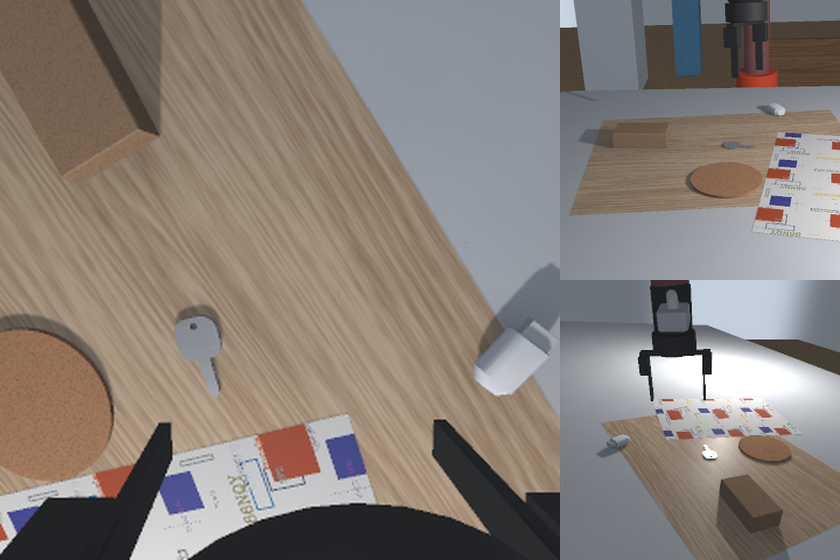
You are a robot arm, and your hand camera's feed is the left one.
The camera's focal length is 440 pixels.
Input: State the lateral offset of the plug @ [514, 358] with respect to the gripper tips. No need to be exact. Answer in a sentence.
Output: Measured sideways from the fingers, the position of the plug @ [514, 358] is 11 cm right.
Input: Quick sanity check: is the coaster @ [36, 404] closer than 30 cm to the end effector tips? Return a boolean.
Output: True
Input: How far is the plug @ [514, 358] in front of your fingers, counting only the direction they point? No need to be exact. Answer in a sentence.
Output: Ignoring sideways offset, the plug @ [514, 358] is ahead of the fingertips along the gripper's axis by 7 cm.
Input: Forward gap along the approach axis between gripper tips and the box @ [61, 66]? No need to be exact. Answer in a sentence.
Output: Counting only the direction the gripper points, the box @ [61, 66] is ahead of the jaw tips by 8 cm.
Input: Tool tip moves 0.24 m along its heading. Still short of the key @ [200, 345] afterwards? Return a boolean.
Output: False
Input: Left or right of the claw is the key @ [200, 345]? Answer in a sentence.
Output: In the photo, the key @ [200, 345] is found to the left of the gripper.
